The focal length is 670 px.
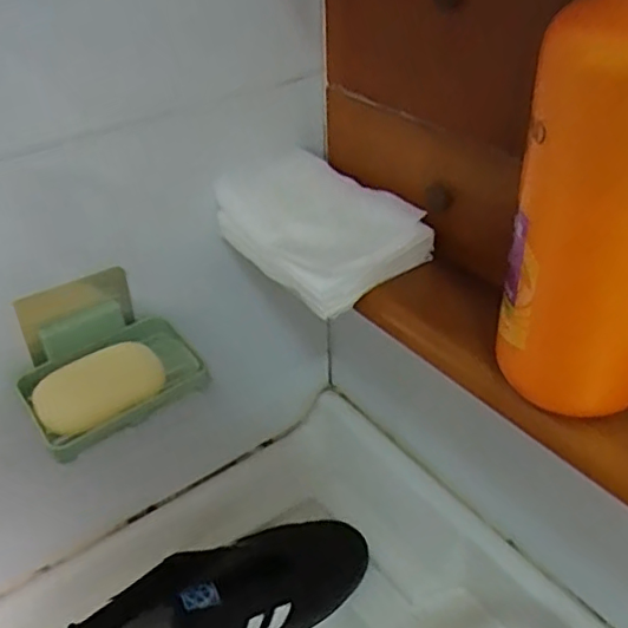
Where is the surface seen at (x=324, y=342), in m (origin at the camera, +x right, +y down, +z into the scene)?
(0.011, 0.032, 0.750)

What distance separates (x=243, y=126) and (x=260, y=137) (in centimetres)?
1.6

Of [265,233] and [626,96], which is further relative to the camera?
[265,233]

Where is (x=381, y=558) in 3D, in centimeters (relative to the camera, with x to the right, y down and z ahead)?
(7.0, 25.4, 69.5)

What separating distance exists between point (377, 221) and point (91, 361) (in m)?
0.248

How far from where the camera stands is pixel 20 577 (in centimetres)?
64.0

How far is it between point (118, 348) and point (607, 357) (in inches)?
14.15

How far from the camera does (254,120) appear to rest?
22.14 inches

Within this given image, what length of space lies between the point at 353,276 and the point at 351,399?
33.4 centimetres

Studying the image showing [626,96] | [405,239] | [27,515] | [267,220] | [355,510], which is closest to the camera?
[626,96]

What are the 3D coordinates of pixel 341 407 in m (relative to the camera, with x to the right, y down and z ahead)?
(0.032, 0.108, 0.772)

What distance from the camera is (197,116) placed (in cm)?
53.6

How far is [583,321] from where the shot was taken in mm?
324

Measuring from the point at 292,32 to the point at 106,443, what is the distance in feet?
1.333

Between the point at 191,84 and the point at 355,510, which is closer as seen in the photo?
the point at 191,84

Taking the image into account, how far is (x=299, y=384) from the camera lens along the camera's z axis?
750 mm

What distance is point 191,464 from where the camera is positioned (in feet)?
2.346

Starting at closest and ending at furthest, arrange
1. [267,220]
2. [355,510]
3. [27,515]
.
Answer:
[267,220], [27,515], [355,510]

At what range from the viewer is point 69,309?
21.18 inches

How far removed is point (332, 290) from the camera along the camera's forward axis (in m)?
0.459

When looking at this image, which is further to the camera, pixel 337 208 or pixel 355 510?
pixel 355 510

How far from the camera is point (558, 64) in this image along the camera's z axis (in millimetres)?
279
